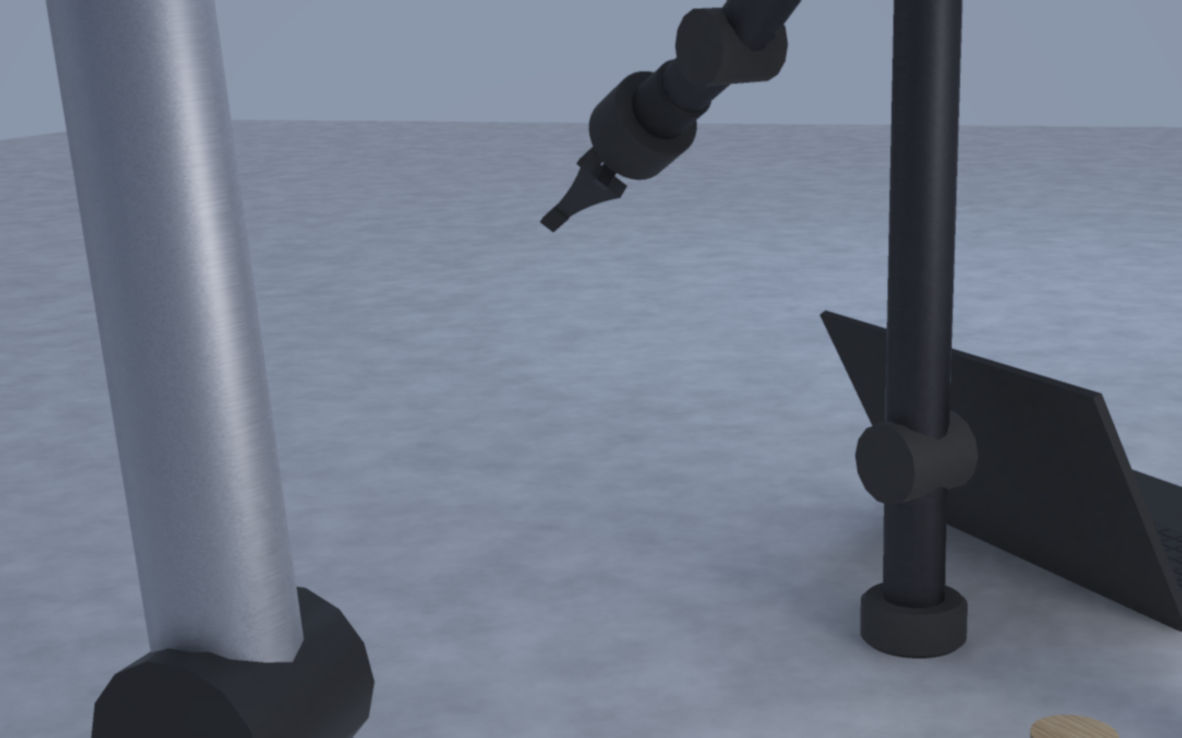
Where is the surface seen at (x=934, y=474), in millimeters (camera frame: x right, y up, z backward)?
(251, -77, -1163)

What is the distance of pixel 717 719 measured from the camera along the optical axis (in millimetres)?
1105

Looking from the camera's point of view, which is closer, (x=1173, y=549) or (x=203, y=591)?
(x=203, y=591)

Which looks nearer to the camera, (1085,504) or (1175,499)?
(1085,504)

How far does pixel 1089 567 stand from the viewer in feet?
4.24

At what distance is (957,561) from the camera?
1386 mm

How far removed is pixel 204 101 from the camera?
0.76 metres

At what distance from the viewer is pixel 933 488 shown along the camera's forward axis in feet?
3.85

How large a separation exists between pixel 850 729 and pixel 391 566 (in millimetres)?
492

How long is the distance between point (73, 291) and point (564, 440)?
1374mm

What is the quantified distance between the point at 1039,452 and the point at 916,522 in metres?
0.14

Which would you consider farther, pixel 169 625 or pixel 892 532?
pixel 892 532

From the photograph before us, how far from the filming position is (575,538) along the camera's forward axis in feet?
4.84

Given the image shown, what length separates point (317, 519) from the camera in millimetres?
1551

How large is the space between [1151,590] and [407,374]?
1.14 meters

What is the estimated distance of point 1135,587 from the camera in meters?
1.25

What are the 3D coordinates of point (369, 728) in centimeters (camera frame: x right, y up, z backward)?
(-15.4, -25.0, -110.8)
